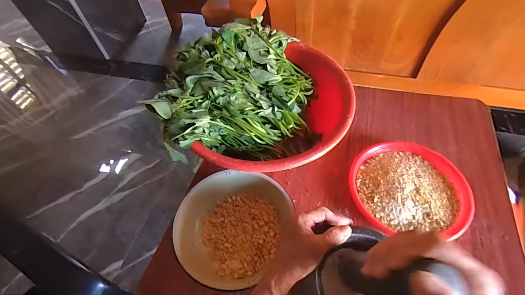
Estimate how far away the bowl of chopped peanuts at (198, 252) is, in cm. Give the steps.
Opposite edges: (260, 172), (202, 284)
Physical span ≈ 21.2 cm
Span in the image = √((260 - 202)² + (284 - 172)²) = 126 px
Focal length ≈ 260 px
Distance = focal length · physical span / span in the image = 260 · 21.2 / 126 = 43.7 cm
